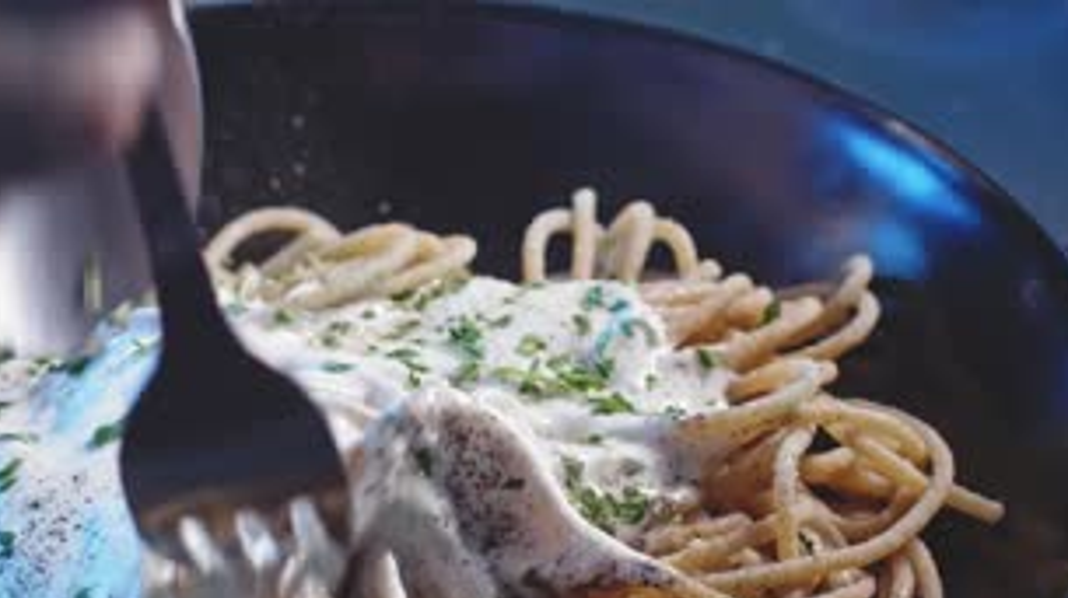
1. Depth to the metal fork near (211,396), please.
About 36.3 cm
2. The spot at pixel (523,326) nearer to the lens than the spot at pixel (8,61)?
No
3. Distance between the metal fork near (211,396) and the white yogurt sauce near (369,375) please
About 4.1 cm
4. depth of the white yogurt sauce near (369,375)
About 40.0 cm
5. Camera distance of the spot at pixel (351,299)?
About 44.9 cm
